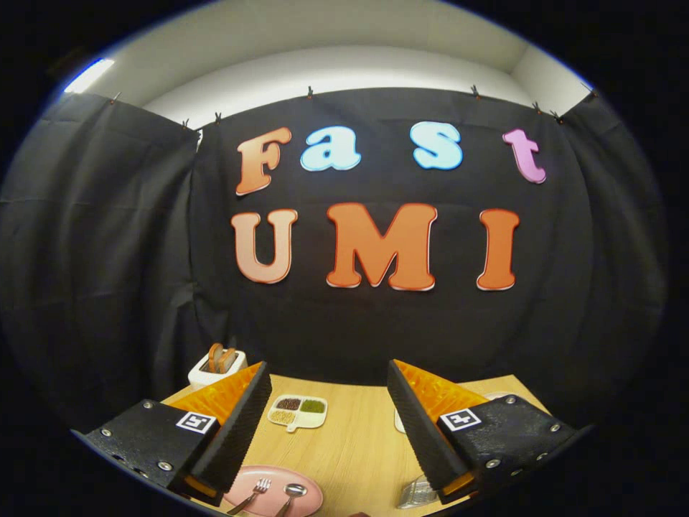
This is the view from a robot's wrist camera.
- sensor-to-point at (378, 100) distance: 0.73 metres
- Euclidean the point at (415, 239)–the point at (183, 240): 0.97 metres
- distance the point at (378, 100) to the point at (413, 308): 0.91 metres
